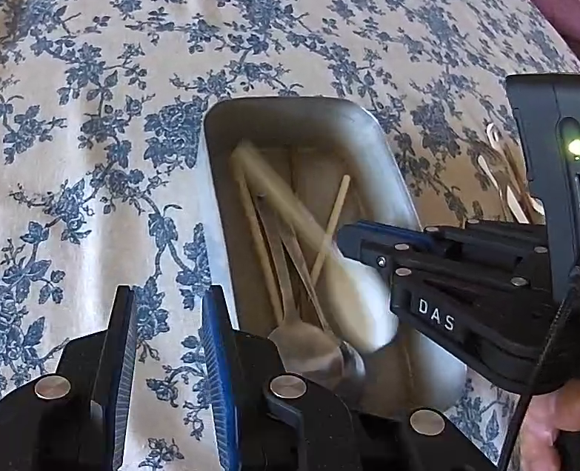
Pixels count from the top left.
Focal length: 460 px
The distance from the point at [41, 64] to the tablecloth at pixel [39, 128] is 2.9 inches.
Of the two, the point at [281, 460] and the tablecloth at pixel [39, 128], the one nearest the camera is the point at [281, 460].
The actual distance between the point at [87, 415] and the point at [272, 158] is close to 10.6 inches.
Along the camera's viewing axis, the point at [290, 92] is 14.7 inches out.
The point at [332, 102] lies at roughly 11.9 inches from the camera.
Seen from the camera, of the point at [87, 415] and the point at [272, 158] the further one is the point at [272, 158].
